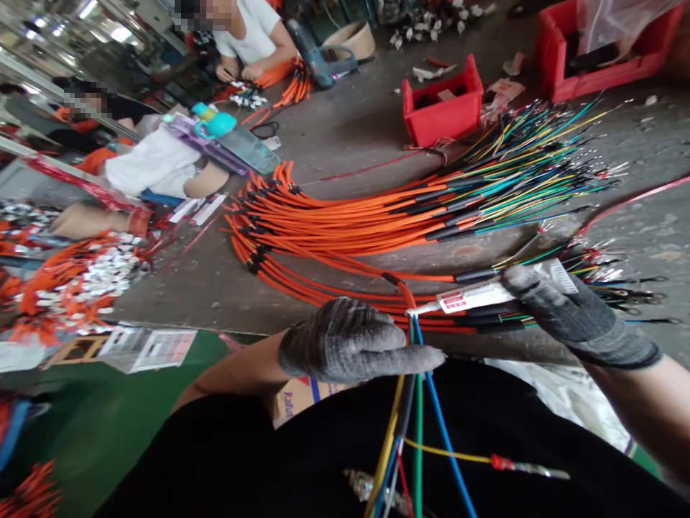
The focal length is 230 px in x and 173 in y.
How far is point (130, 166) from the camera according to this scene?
2.580 ft

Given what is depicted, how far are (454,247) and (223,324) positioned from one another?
0.611m

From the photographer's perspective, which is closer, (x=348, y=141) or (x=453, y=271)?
(x=453, y=271)

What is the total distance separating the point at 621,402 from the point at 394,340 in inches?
9.63

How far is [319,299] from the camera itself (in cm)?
49.7

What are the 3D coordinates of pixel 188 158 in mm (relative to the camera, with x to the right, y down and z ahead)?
(-532, -459, 850)

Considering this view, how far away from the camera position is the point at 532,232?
359 mm

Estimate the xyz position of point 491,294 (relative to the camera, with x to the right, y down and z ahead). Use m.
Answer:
(0.131, 0.042, 0.185)

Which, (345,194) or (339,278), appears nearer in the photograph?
(339,278)

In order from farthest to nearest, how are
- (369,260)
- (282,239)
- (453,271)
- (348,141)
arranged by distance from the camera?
(348,141) → (282,239) → (369,260) → (453,271)

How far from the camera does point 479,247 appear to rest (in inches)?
15.14

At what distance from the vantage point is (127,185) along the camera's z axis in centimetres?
85.5

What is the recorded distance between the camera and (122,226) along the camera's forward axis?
1.158 metres

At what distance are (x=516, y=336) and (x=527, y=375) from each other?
107 millimetres

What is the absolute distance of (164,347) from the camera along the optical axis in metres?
1.674

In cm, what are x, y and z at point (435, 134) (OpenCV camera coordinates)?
(21.2, -38.6, 50.6)

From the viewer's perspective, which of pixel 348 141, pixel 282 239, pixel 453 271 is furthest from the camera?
pixel 348 141

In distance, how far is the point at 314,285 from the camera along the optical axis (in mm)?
526

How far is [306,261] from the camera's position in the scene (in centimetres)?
56.1

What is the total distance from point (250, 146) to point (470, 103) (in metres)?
0.636

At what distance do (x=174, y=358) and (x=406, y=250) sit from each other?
2.041 metres

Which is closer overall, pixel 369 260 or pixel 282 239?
pixel 369 260

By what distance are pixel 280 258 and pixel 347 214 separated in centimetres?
24.2
